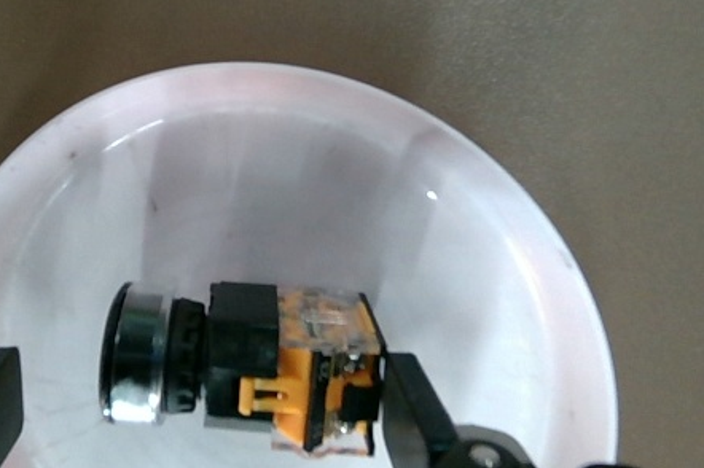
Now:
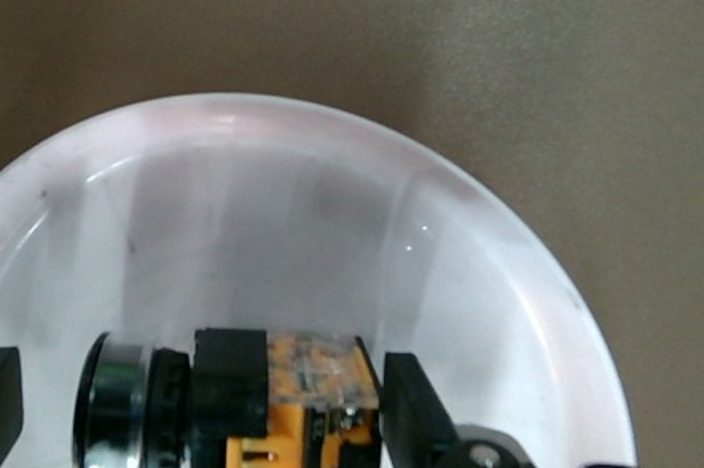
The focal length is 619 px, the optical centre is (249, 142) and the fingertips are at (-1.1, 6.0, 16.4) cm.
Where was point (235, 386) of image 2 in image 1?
[248, 333]
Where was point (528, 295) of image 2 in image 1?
[523, 256]
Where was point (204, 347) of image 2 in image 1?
[219, 299]
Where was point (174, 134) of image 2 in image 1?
[195, 101]
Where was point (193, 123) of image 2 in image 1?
[213, 90]
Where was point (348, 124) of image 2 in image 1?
[360, 94]
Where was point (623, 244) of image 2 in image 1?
[616, 211]
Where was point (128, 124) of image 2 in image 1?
[151, 91]
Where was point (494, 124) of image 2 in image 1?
[498, 97]
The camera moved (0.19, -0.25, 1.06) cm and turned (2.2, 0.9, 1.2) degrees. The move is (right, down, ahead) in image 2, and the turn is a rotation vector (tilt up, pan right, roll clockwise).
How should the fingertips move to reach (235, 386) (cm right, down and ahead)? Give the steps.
Same point in image 1: (248, 333)
Lens distortion: small
With the camera's turn undone = (248, 333) rotated by (-2.2, -0.9, -1.2) degrees = (243, 359)
Disparity in y = 359 − 386 = -27 px
Pixels from centre = 359 − 142 = 217 px
Depth = (focal length × move down − pixels from centre × move ahead) / disparity = (619 × (-0.25) − 217 × 1.06) / (-27) = (-154.75 − 230.02) / (-27) = -384.77 / (-27) = 14.3 cm
Right of the camera = (x − centre x) × depth / focal length = (235 − 249) × 14.3 / 619 = -0.3 cm
Down from the camera = (y − centre y) × depth / focal length = (386 − 142) × 14.3 / 619 = 5.6 cm
From the fingertips = (right, down, depth) − fingertips = (-0.3, 5.6, 14.3) − (-1.1, 6.0, 16.4) = (0.8, -0.4, -2.1) cm
Between the fingers? yes
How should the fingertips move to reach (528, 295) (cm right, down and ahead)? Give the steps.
Same point in image 1: (523, 256)
Lens distortion: small
With the camera's turn undone = (523, 256) rotated by (-2.2, -0.9, -1.2) degrees = (516, 274)
Disparity in y = 274 − 295 = -21 px
Pixels from centre = 274 − 142 = 132 px
Depth = (focal length × move down − pixels from centre × move ahead) / disparity = (619 × (-0.25) − 132 × 1.06) / (-21) = (-154.75 − 139.92) / (-21) = -294.67 / (-21) = 14.0 cm
Right of the camera = (x − centre x) × depth / focal length = (528 − 249) × 14.0 / 619 = 6.3 cm
Down from the camera = (y − centre y) × depth / focal length = (295 − 142) × 14.0 / 619 = 3.5 cm
From the fingertips = (right, down, depth) − fingertips = (6.3, 3.5, 14.0) − (-1.1, 6.0, 16.4) = (7.4, -2.5, -2.4) cm
Between the fingers? no
